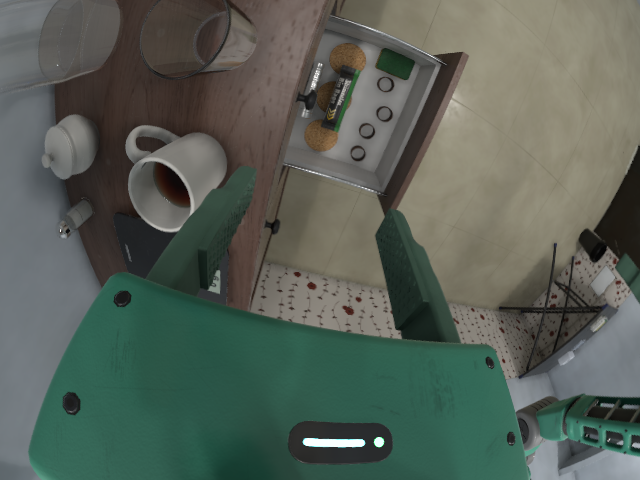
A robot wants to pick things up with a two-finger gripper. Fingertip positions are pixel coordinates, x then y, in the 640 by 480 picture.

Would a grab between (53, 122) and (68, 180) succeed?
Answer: Yes

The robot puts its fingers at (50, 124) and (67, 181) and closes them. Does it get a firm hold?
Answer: Yes

